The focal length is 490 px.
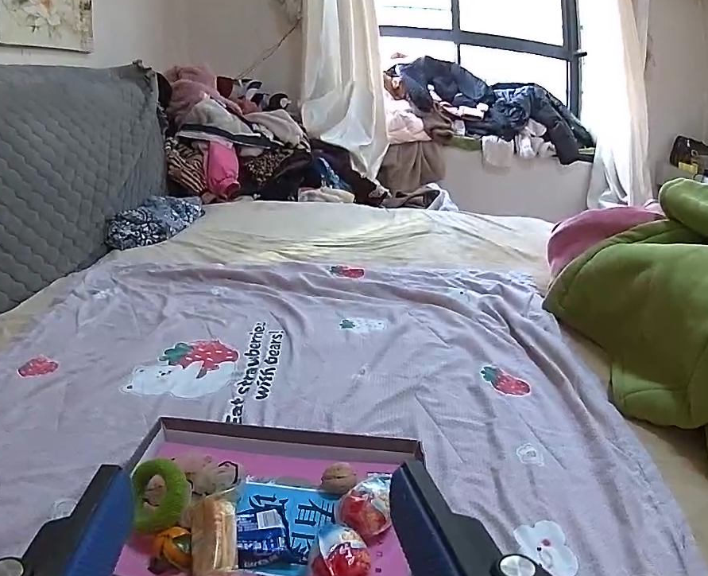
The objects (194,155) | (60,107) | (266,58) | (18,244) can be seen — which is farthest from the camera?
(266,58)

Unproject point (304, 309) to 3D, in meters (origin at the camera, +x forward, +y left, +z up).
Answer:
(0.863, 0.087, -0.039)

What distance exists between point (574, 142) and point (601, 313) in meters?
2.35

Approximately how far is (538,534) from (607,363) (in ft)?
1.36

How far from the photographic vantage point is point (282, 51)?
8.311ft

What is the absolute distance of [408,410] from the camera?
0.61m

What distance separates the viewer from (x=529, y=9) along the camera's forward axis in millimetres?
3009

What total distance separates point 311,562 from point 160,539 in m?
0.13

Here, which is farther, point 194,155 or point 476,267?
point 194,155

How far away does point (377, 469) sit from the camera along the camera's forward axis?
498 millimetres

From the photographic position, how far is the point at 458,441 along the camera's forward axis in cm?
55.3

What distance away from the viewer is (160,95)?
5.980 ft

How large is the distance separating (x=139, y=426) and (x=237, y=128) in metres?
1.69

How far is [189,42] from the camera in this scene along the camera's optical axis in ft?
8.30

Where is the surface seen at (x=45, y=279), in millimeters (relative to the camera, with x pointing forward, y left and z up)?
(1038, 756, 38)

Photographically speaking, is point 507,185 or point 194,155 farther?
point 507,185

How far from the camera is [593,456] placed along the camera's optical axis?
51.0 centimetres

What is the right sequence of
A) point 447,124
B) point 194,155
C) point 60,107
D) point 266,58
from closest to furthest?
point 60,107, point 194,155, point 266,58, point 447,124

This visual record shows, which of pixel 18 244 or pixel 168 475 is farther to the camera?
pixel 18 244

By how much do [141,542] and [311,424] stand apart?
25.3 centimetres

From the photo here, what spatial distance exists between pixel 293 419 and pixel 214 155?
1538 mm

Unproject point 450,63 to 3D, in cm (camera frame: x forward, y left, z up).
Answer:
(307.2, -71.4, 154.0)

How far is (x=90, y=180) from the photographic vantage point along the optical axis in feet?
4.16
